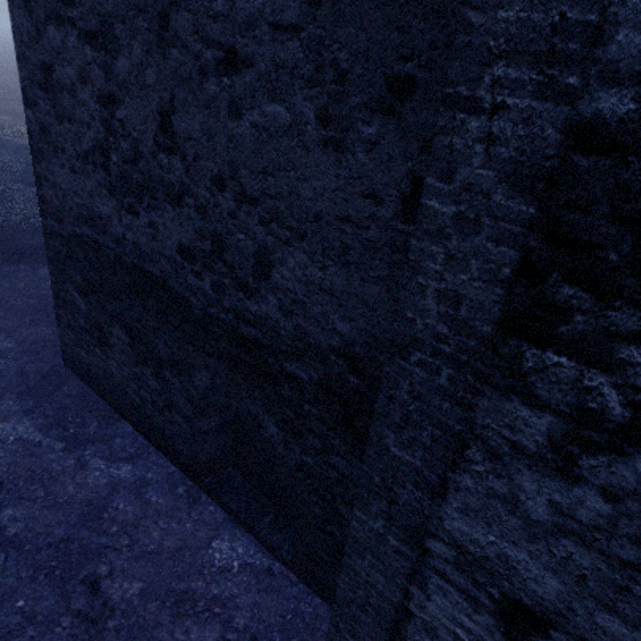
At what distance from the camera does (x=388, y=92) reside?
279 centimetres

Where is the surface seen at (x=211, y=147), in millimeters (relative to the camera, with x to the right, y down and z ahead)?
(-814, -1271, 3915)

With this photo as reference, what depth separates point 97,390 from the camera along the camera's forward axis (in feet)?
23.1

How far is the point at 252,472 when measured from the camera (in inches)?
220

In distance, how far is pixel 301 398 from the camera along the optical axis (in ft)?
13.1

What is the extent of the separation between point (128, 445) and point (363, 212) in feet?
15.3

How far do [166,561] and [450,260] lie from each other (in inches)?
172

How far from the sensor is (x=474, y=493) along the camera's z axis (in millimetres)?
2115

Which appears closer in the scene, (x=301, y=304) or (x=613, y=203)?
(x=613, y=203)

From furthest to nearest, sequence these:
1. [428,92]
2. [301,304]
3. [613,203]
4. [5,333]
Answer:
[5,333] → [301,304] → [428,92] → [613,203]

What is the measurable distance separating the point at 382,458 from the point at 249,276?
2.06 m

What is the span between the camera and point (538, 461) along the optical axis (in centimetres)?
187

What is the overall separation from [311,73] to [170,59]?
4.82 ft

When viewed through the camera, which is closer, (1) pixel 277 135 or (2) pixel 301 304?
(1) pixel 277 135

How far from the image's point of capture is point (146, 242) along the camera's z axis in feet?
16.3

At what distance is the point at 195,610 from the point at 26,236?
10.9 metres

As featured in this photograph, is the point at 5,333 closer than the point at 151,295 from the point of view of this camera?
No

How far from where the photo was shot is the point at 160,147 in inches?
172

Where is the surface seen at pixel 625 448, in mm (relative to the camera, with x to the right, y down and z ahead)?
(1016, 431, 1646)

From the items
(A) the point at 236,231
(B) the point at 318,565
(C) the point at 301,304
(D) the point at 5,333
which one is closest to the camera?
(C) the point at 301,304

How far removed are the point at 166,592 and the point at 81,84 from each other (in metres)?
4.88

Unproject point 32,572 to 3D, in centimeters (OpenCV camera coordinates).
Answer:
(-268, 236, 456)

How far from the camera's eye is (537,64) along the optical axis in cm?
161
